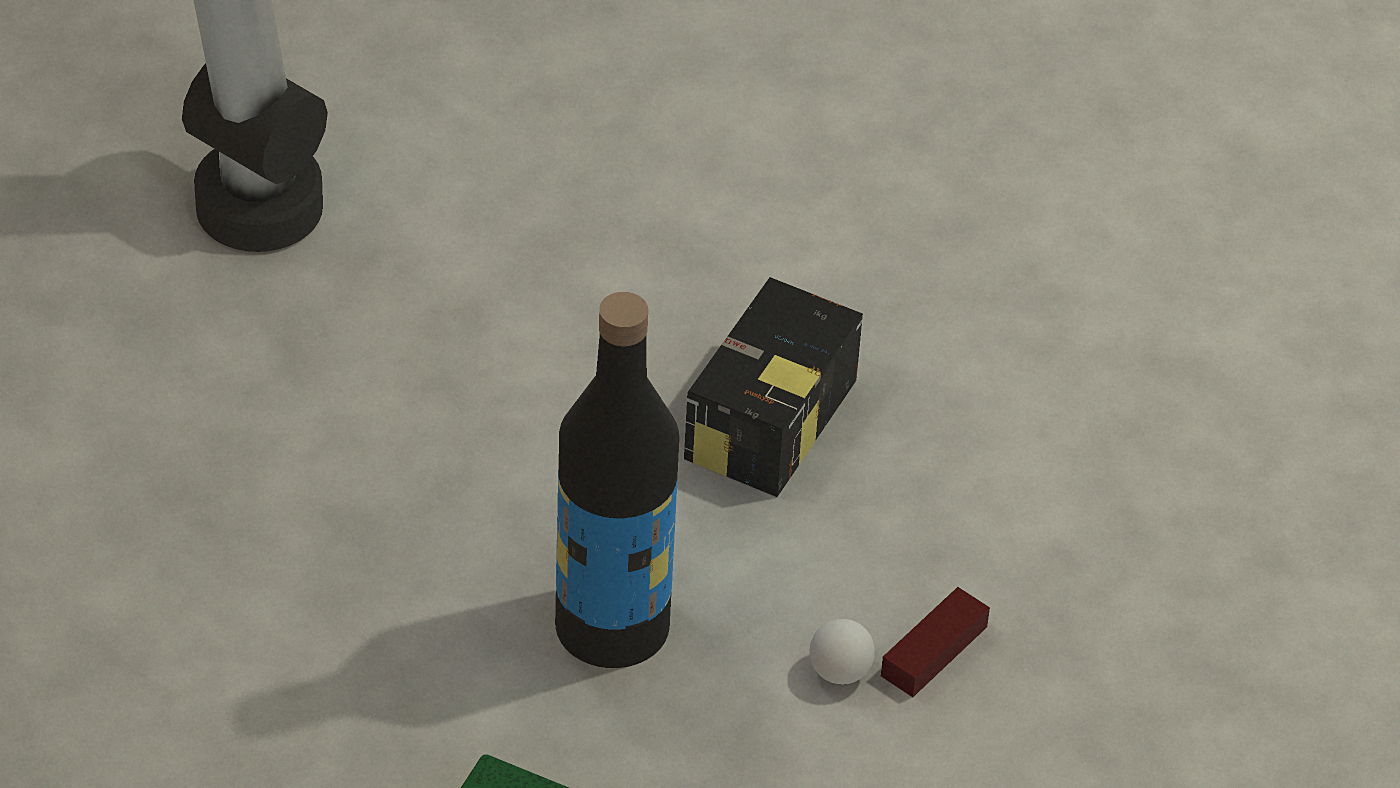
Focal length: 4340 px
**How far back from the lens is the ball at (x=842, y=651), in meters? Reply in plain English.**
Relative to the camera, the ball at (x=842, y=651) sits at a depth of 2.82 m.

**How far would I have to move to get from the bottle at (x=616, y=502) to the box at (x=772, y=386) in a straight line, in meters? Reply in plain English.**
From the bottle at (x=616, y=502) to the box at (x=772, y=386) it is 0.24 m.

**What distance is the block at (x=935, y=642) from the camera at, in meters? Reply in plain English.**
From the lens, the block at (x=935, y=642) is about 2.85 m away.

